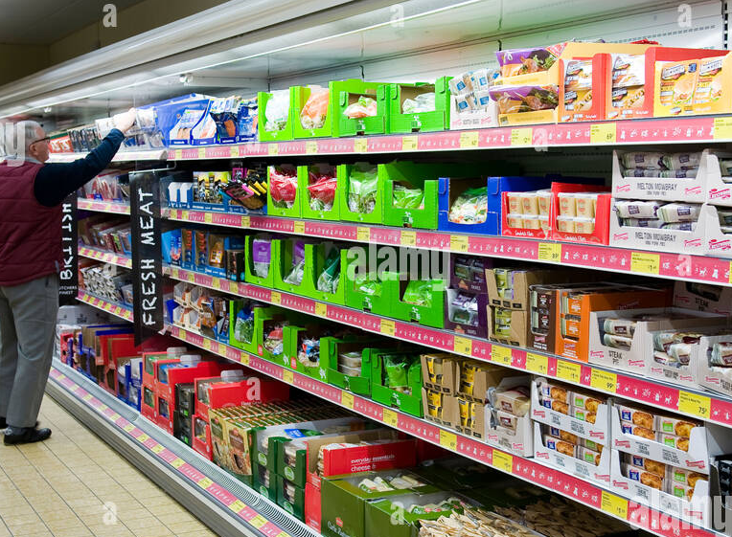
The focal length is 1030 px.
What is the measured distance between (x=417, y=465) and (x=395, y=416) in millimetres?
557

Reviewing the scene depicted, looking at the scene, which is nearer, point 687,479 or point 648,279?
point 687,479

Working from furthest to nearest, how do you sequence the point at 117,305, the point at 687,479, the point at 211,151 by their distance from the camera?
the point at 117,305 > the point at 211,151 > the point at 687,479

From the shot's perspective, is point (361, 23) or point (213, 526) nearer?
point (361, 23)

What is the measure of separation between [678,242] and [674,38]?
38.1 inches

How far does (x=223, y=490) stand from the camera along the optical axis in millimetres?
4879

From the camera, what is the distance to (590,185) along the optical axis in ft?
10.4

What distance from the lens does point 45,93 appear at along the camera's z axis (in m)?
8.29

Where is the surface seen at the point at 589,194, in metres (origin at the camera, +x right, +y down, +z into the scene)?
(0.64, -0.21, 2.91)

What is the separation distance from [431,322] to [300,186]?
4.06 ft

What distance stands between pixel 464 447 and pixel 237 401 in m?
2.20

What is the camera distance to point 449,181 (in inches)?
142

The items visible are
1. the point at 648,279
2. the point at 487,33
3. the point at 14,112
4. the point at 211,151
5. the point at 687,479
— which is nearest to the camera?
the point at 687,479

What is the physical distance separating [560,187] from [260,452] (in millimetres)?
2264

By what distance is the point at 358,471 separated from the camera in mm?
4280

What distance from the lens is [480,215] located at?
341 cm

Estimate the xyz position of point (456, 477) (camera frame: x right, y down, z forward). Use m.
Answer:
(0.37, 0.85, 4.14)

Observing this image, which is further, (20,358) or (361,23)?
(20,358)

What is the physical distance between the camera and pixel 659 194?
8.70 feet

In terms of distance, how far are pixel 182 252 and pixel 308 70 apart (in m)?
1.39

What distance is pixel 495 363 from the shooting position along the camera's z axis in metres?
3.31

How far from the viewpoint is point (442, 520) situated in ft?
11.6

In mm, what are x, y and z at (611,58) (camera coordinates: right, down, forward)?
(671, -571, 2805)
